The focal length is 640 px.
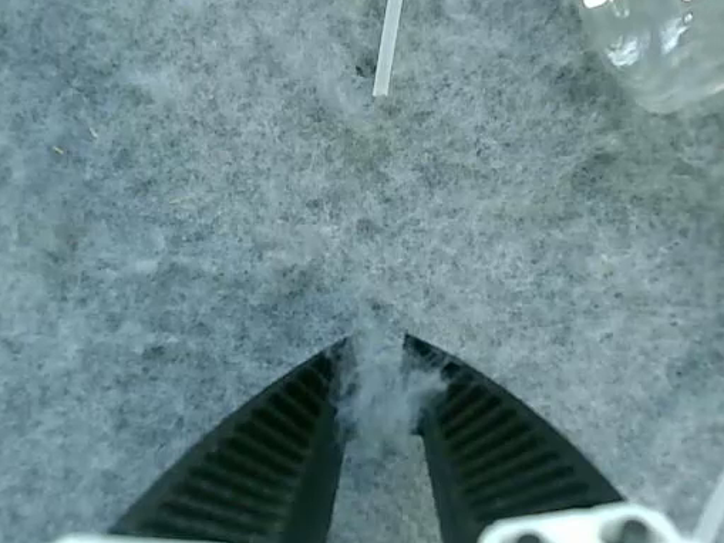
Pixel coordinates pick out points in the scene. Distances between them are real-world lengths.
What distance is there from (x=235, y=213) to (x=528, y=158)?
0.063 m

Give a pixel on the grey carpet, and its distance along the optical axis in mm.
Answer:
(140, 203), 146 mm

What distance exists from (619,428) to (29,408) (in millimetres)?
128

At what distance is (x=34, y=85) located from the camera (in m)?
0.152

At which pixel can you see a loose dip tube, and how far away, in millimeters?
[393,3], 134 millimeters

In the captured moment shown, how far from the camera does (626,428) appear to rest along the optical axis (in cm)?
12.3

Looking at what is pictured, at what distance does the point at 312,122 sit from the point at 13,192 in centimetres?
7.2

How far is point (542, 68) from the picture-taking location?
0.128 meters

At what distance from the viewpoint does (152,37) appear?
0.146 meters

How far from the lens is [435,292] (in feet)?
0.432

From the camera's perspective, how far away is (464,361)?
12.1 cm

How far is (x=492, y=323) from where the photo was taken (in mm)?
129

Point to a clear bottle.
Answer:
[697, 3]

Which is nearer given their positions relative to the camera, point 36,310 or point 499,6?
point 499,6

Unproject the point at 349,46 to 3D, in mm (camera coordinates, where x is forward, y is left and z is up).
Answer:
(136, 3, 48)

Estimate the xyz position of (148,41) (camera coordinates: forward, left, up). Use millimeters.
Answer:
(146, 48, 51)

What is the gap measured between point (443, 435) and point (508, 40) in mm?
80

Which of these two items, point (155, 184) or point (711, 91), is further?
point (155, 184)

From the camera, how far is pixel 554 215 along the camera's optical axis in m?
0.127
